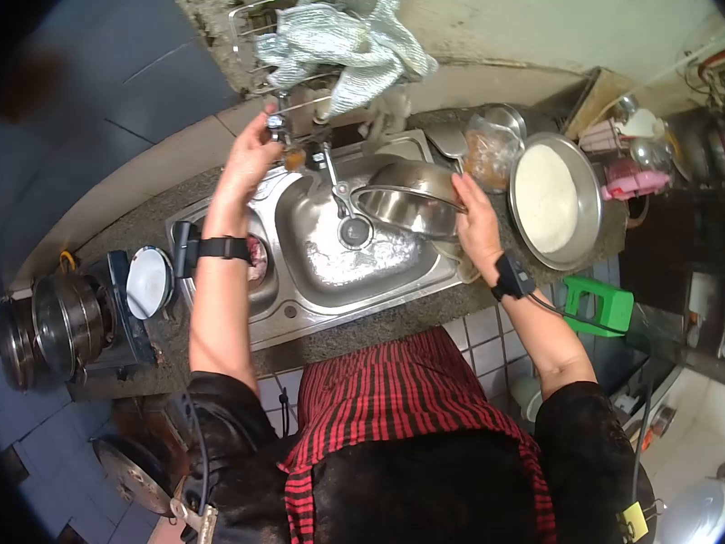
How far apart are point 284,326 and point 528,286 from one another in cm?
57.3

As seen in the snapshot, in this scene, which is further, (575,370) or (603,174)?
(603,174)

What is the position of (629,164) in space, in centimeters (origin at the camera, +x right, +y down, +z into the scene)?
(90.8, -37.8, 56.4)

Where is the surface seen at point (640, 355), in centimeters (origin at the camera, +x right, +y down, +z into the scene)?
(264.2, 82.3, 156.1)

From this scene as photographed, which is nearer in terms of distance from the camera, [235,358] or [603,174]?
[235,358]

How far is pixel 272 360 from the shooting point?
70.6cm

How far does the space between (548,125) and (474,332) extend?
117.9 centimetres

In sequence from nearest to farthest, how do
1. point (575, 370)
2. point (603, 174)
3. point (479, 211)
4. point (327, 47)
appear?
1. point (327, 47)
2. point (575, 370)
3. point (479, 211)
4. point (603, 174)

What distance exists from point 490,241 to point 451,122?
449 millimetres

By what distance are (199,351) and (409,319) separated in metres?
0.550

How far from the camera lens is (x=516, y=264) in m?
0.352

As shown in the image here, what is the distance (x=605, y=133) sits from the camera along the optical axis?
487 mm

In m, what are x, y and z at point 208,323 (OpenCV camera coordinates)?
(-0.183, 0.060, 0.290)

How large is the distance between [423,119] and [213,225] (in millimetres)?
616

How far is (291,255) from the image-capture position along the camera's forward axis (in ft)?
2.670

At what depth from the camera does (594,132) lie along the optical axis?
0.516m

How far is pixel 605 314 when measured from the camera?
1.114 m

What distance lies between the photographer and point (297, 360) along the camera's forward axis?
0.724 metres

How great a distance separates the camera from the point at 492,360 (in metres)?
1.555

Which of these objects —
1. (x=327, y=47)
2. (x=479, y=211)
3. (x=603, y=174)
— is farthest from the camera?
(x=603, y=174)

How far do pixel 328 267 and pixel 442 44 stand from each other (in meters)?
0.693

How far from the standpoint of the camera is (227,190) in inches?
11.53
